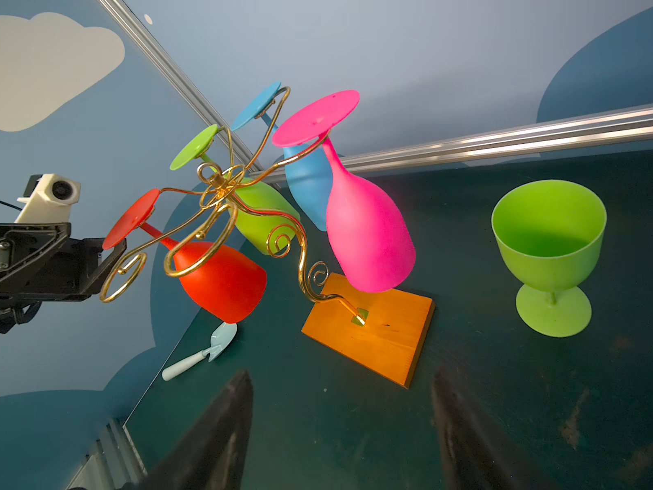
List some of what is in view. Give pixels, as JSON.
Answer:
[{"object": "upright green glass", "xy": [549, 254]}, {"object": "red wine glass", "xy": [222, 276]}]

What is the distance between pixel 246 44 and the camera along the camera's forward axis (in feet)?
1.85

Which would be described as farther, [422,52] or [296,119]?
[422,52]

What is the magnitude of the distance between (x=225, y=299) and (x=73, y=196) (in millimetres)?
223

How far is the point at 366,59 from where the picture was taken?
0.47m

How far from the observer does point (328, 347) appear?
1.607 feet

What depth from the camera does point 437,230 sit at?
49.7cm

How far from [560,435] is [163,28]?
0.98m

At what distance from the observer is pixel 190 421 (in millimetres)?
580

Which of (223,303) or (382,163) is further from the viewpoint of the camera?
(382,163)

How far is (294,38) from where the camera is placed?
503mm

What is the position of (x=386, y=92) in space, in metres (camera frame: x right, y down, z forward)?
(0.116, -0.273, 0.502)

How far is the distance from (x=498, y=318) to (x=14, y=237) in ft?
1.85

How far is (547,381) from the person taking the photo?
306 millimetres

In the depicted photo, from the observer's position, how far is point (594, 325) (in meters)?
0.31

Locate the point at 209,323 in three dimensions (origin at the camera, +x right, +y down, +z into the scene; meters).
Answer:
(-0.301, 0.188, 0.742)

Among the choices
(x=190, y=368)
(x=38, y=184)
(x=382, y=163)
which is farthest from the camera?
(x=190, y=368)

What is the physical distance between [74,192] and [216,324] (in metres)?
0.45
